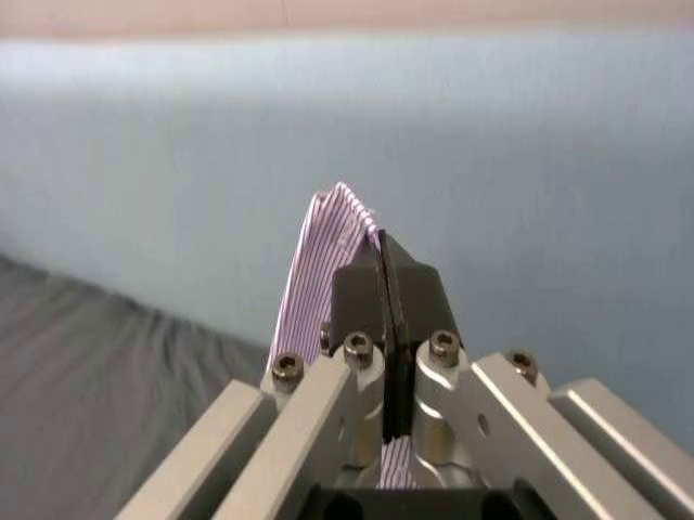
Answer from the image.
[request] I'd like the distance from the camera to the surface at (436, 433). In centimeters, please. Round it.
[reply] 9 cm.
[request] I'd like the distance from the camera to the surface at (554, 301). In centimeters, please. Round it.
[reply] 38 cm.
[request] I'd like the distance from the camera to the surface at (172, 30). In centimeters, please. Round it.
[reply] 55 cm.
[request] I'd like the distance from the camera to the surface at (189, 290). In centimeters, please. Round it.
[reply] 63 cm.
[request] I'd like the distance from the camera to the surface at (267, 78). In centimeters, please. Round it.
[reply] 40 cm.
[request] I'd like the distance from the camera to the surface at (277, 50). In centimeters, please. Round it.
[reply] 41 cm.
